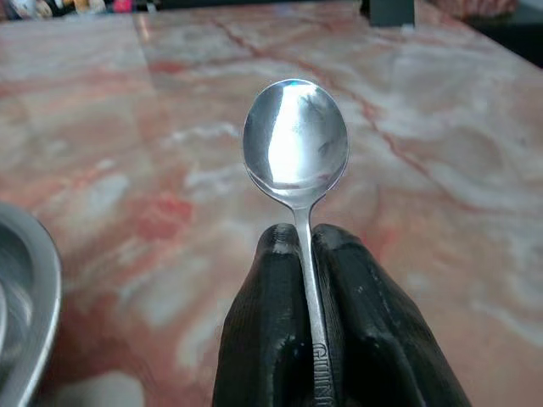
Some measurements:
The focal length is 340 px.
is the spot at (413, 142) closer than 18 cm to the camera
No.
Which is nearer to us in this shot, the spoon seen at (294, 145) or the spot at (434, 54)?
The spoon seen at (294, 145) is nearer the lens.
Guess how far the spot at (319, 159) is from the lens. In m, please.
Its depth is about 0.124 m.
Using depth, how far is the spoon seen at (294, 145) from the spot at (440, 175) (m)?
It comes to 0.136 m.
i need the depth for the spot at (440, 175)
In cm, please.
21.7 cm from the camera.
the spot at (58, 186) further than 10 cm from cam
Yes.
